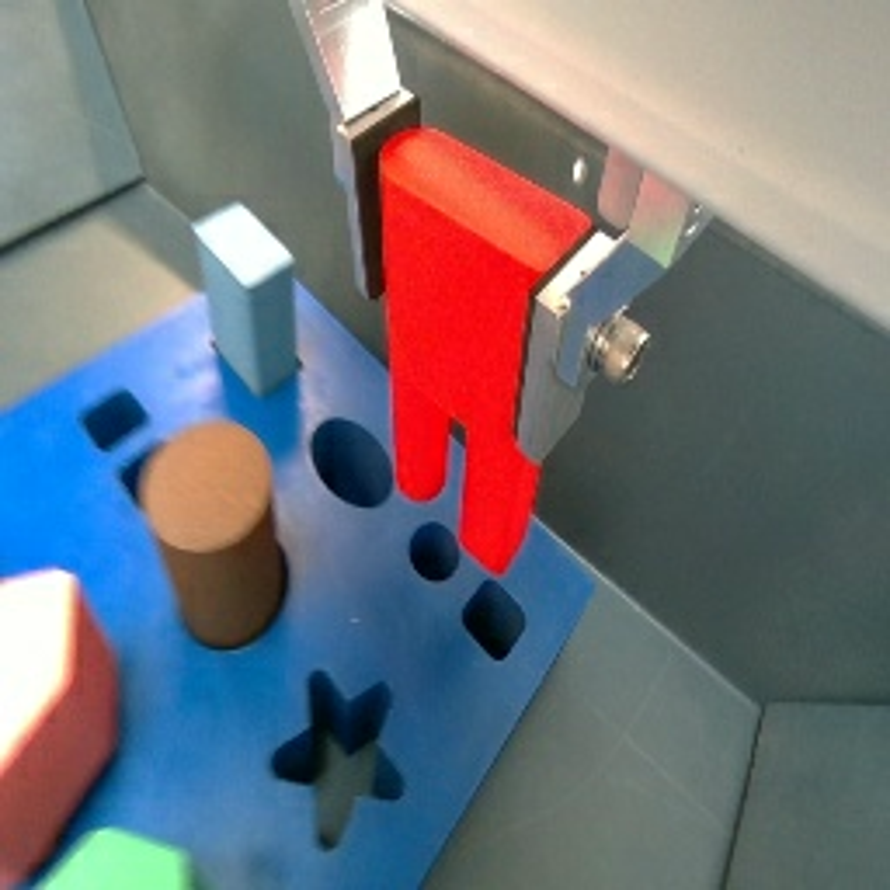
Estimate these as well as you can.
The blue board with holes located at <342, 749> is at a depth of 23.2 centimetres.
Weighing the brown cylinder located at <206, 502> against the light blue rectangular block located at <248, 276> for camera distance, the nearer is the brown cylinder.
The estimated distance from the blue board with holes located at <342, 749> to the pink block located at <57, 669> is 12.1 centimetres.
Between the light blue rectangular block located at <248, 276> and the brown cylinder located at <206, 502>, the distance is 8.7 centimetres.
